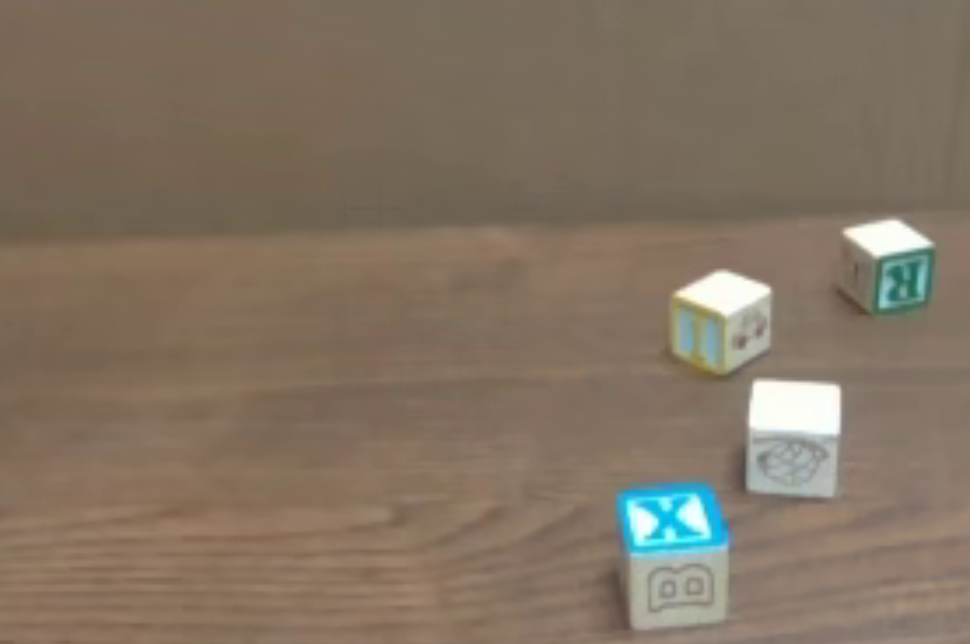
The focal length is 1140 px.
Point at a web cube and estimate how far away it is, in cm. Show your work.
Pixel: (723, 309)
Endpoints: (719, 274), (719, 372)
Size in the image = 372 - 274 = 98 px
Physical size ≈ 4.1 cm
Distance from the camera = focal length * physical size / size in the image = 1140 * 4.1 / 98 = 47.7 cm
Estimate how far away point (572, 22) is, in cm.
59.3
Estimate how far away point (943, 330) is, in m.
0.49
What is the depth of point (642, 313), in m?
0.53
